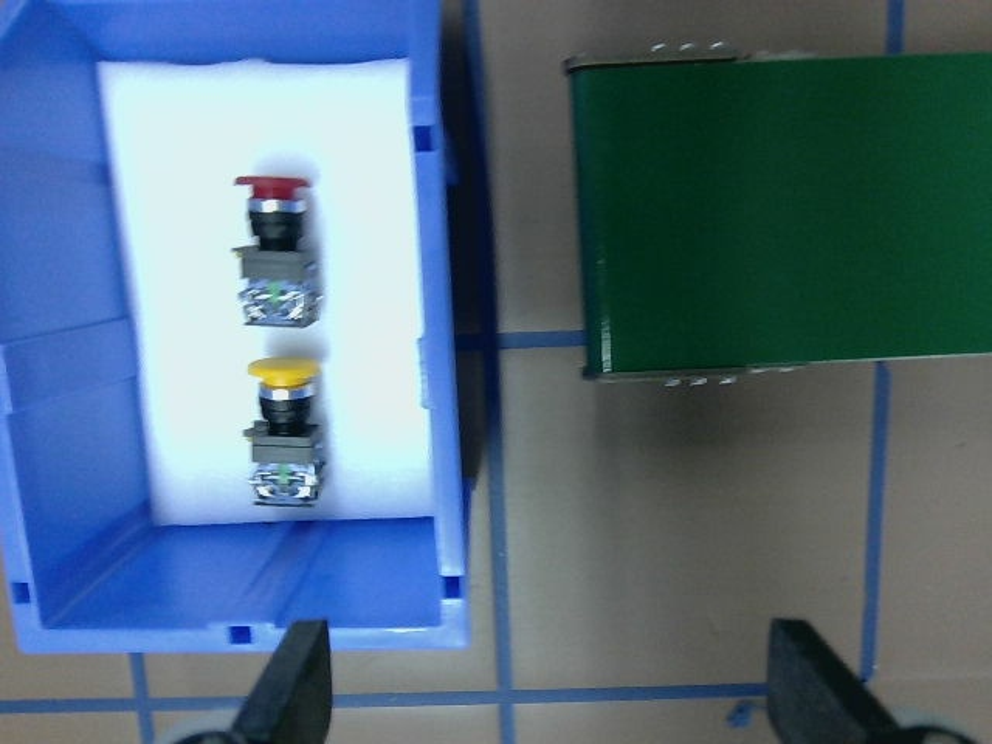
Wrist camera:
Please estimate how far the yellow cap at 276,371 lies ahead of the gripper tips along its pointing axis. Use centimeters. Roughly 22.2 centimeters ahead of the tips.
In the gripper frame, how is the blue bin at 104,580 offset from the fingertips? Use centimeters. Move the gripper 21.3 centimeters to the left, 6.9 centimeters down and 19.3 centimeters forward.
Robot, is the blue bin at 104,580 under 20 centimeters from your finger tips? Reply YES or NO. NO
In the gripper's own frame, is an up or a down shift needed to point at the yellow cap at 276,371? Shift up.
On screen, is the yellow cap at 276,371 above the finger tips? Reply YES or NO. YES.
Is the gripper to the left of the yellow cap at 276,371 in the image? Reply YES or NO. NO
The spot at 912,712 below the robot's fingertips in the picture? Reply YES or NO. YES.
